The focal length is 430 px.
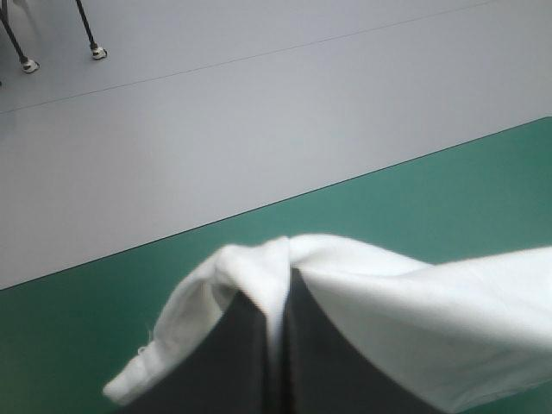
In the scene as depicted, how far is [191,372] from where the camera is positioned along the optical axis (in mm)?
71

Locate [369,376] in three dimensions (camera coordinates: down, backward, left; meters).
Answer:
(0.031, -0.069, -0.016)

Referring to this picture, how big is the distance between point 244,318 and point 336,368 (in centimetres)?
2.4

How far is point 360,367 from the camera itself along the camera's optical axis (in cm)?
7.2

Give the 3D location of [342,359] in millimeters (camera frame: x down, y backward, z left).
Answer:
(30, -74, -12)

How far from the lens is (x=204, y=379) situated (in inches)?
2.65

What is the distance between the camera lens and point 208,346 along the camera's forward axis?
0.08m

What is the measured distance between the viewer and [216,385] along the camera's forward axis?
0.215 feet

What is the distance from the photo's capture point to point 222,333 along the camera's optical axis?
0.275 ft

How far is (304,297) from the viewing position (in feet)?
0.32

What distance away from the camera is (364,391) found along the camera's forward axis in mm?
64

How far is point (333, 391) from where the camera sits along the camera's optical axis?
2.53 inches

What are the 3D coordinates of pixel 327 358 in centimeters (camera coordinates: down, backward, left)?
(3.0, -7.4, -0.9)
